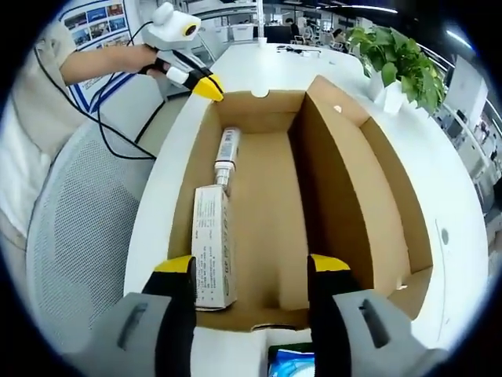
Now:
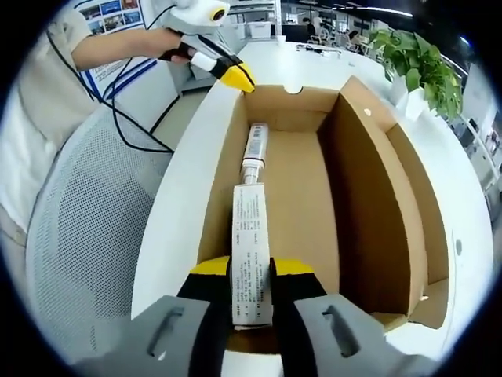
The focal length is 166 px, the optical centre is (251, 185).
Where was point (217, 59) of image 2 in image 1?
[189, 72]
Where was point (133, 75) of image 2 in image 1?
[119, 82]
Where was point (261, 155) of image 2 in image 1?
[232, 158]
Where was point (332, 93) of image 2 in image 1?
[298, 93]
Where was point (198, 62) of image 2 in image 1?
[172, 76]
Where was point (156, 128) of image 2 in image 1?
[143, 134]
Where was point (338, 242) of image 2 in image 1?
[307, 234]
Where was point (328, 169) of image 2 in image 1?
[297, 166]
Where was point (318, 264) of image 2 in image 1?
[288, 255]
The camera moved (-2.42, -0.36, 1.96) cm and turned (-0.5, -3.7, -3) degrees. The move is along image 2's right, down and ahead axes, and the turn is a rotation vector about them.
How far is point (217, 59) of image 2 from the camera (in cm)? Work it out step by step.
Match in image 1: (189, 72)
Lens distortion: too large to triangulate
Depth: about 13.9 cm
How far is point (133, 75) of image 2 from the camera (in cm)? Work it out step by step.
Match in image 1: (119, 82)
Lens distortion: too large to triangulate
Depth: about 104.6 cm
